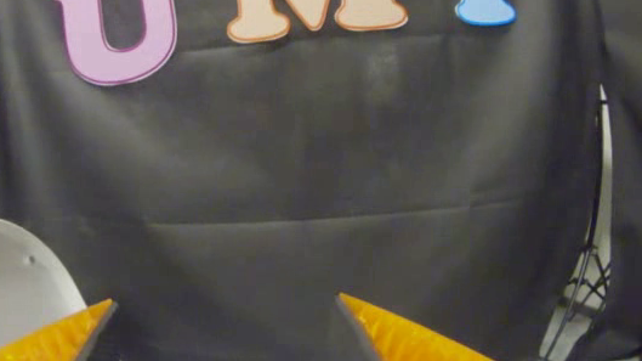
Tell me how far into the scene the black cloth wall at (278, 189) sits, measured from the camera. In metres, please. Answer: Roughly 0.745 metres.
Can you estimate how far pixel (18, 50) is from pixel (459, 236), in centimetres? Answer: It's about 107.3 centimetres.
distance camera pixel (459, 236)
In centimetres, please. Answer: 76.7 centimetres.
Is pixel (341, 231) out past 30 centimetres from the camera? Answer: yep
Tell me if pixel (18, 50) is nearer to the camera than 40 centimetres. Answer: nope
